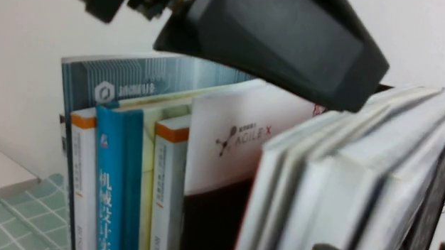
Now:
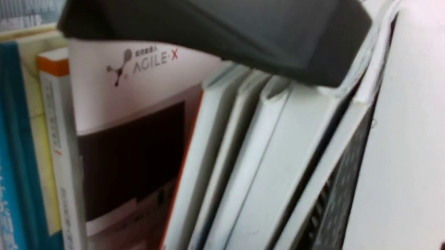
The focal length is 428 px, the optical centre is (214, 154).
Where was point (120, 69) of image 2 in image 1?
[225, 142]
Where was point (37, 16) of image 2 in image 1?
[151, 84]
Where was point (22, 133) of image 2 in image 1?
[133, 186]
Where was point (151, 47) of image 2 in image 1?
[251, 124]
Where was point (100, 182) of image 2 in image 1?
[193, 237]
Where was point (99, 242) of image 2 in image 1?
out of view
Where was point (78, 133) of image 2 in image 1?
[185, 193]
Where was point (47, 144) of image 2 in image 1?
[151, 197]
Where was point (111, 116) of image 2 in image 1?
[212, 180]
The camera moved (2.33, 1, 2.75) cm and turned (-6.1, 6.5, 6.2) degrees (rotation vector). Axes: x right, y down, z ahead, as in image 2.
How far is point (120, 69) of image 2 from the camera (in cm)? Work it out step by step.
Same point in image 1: (225, 142)
Lens distortion: small
Without the rotation = (225, 142) rotated by (6.1, -6.5, -6.2) degrees = (172, 98)
Disparity in x = 172 - 120 = 52 px
Pixels from centre = 172 - 214 = -42 px
Depth = (focal length × move right - pixels from centre × move ahead) / disparity = (428 × 2.33 - (-42) × 2.75) / 52 = (997.24 - (-115.5)) / 52 = 1112.74 / 52 = 21.4 cm
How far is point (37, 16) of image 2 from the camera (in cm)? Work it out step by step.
Same point in image 1: (151, 84)
Lens distortion: small
Without the rotation = (151, 84) rotated by (6.1, -6.5, -6.2) degrees = (88, 44)
Disparity in x = 88 - 37 = 51 px
Pixels from centre = 88 - 214 = -126 px
Depth = (focal length × move right - pixels from centre × move ahead) / disparity = (428 × 2.33 - (-126) × 2.75) / 51 = (997.24 - (-346.5)) / 51 = 1343.74 / 51 = 26.3 cm
